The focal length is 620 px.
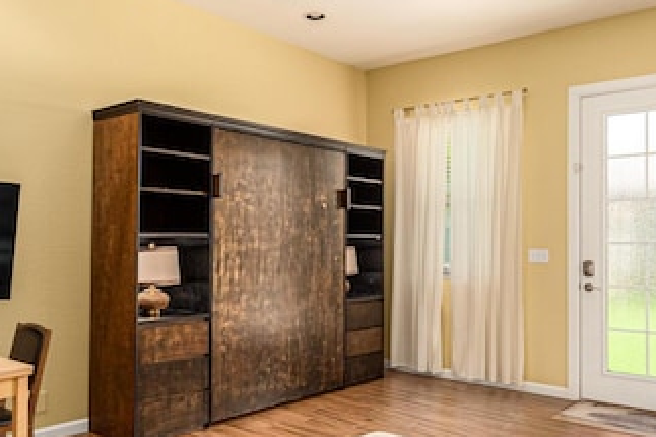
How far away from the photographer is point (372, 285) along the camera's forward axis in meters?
5.77

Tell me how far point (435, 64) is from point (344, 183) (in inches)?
63.0

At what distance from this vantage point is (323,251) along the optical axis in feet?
16.4

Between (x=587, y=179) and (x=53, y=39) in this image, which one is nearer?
(x=53, y=39)

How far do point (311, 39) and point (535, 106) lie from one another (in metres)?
1.95

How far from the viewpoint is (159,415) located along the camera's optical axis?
3615 millimetres

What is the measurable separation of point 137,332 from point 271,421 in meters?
1.23

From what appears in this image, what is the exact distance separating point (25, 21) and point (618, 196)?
4.34m

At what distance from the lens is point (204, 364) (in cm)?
395

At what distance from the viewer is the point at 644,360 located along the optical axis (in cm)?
481

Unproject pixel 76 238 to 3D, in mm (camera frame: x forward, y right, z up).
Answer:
(3748, -1608, -130)

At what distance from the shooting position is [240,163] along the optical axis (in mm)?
4252

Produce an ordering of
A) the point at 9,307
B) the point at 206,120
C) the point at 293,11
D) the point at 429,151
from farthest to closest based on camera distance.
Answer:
the point at 429,151 > the point at 293,11 > the point at 206,120 > the point at 9,307

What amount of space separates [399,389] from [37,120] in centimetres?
352

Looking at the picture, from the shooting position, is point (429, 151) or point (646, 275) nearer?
point (646, 275)

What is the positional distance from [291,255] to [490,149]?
204 centimetres

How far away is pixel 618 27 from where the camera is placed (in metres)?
5.07

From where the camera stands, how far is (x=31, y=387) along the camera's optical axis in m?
2.78

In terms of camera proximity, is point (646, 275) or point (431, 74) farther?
point (431, 74)

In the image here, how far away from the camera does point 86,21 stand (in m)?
3.88

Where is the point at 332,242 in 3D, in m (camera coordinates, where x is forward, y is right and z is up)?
(5.09, 0.01, -0.21)

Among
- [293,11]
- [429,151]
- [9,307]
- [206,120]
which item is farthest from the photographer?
[429,151]

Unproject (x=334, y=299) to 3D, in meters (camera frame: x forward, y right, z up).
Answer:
(5.08, 0.03, -0.68)
